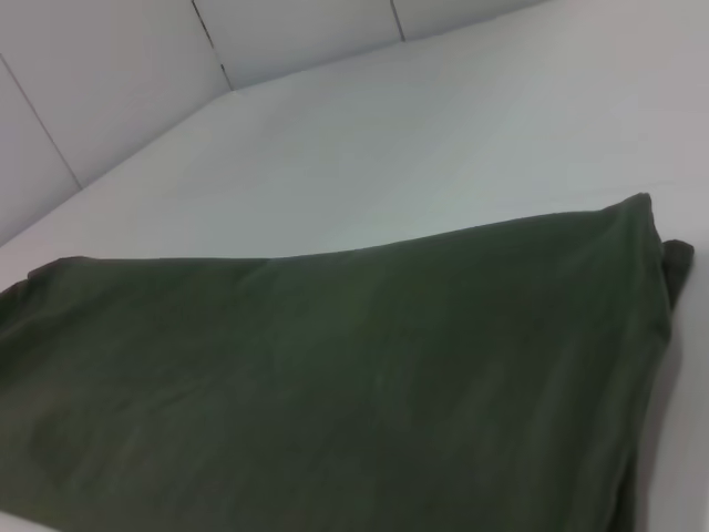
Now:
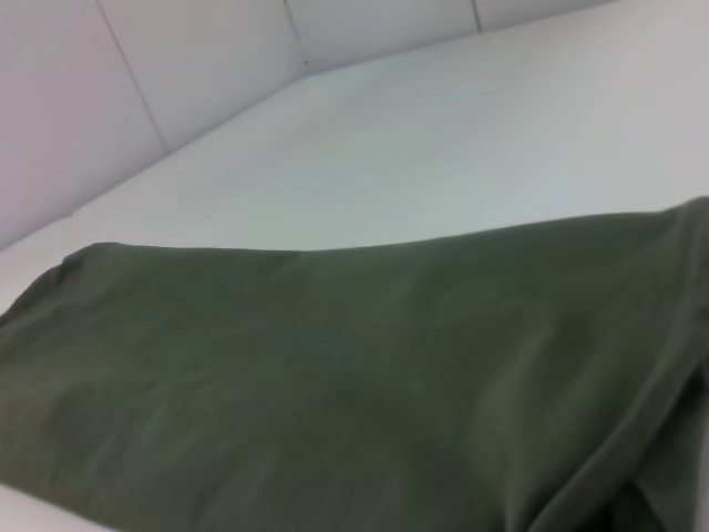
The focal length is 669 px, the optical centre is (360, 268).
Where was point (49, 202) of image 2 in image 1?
out of view
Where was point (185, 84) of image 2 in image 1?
[92, 111]
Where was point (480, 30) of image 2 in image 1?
[403, 39]
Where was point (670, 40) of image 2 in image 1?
[596, 51]
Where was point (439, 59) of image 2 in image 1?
[362, 71]
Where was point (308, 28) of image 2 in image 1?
[225, 40]
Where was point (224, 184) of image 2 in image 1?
[133, 230]
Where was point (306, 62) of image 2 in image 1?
[226, 76]
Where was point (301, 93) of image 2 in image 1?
[222, 112]
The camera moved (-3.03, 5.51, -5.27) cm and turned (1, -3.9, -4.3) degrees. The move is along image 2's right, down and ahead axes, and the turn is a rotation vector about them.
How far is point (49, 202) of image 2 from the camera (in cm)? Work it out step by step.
In image 1: out of view, so can't triangulate
Depth by eye ≈ 95.5 cm
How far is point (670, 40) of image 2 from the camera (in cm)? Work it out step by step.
In image 1: (596, 51)
Lens distortion: small
With the camera's turn undone = (596, 51) rotated by (-1, 3.9, 4.3) degrees = (663, 78)
Parallax in y = 78 − 40 = 38 px
Pixels from centre = 78 − 268 = -190 px
Depth = (focal length × move down − pixels from centre × move ahead) / parallax = (669 × 5.51 − (-190) × (-5.27)) / 38 = (3686.19 − 1001.3) / 38 = 2684.89 / 38 = 70.7 cm
